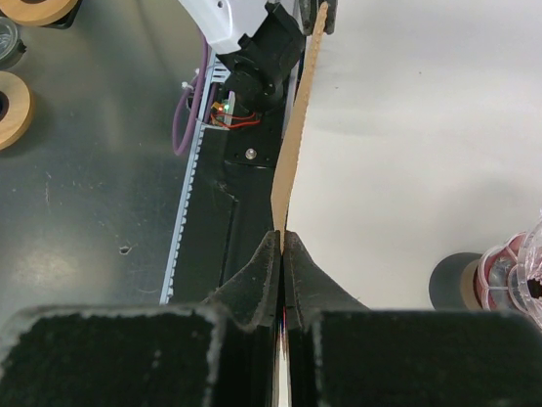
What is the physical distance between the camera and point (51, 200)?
513 mm

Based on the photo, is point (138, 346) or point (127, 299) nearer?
point (138, 346)

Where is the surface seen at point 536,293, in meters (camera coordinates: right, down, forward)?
(0.227, 0.077, 0.316)

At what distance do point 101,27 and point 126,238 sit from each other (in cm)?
33.4

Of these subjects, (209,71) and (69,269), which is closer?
(69,269)

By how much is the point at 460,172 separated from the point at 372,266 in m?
0.168

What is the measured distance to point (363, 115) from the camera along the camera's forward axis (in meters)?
0.511

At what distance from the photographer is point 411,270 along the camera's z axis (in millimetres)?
452

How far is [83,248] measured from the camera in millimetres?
491

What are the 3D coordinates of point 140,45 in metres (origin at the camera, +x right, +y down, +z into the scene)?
(-0.195, -0.235, 0.568)

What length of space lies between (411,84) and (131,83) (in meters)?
0.397

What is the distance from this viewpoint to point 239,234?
479mm

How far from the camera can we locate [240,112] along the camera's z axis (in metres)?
0.520

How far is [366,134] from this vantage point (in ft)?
1.651

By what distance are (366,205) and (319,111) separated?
0.480ft

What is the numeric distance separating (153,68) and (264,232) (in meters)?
0.292

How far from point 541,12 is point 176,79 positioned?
1.770ft

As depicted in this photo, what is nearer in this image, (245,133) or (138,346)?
(138,346)

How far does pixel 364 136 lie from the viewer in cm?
50.3

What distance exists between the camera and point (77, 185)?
51.6 centimetres

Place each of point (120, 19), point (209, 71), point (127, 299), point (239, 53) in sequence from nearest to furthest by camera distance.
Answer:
point (239, 53), point (127, 299), point (209, 71), point (120, 19)

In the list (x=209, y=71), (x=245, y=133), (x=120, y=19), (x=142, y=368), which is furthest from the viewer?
(x=120, y=19)

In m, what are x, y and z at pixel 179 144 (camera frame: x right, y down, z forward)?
(-0.124, -0.080, 0.520)
